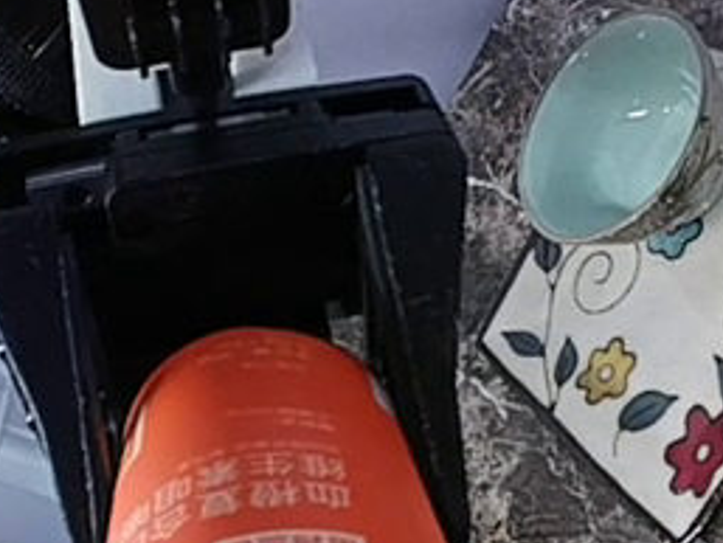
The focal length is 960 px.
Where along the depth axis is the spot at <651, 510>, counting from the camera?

39.5cm

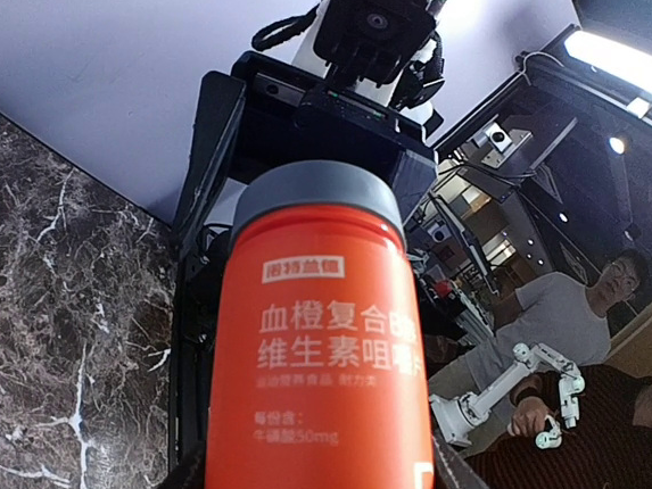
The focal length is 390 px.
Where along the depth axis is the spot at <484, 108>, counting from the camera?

73.7cm

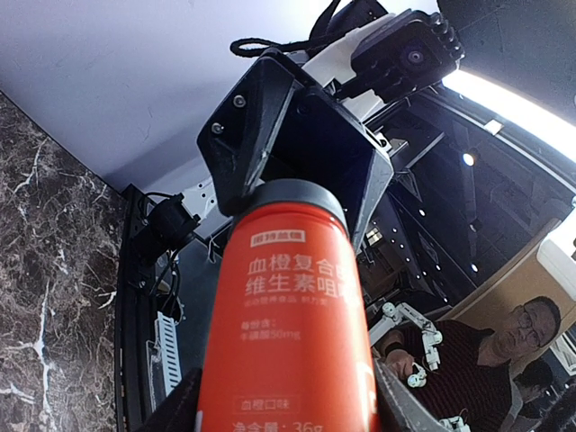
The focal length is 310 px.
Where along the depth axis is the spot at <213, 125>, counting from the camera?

17.0cm

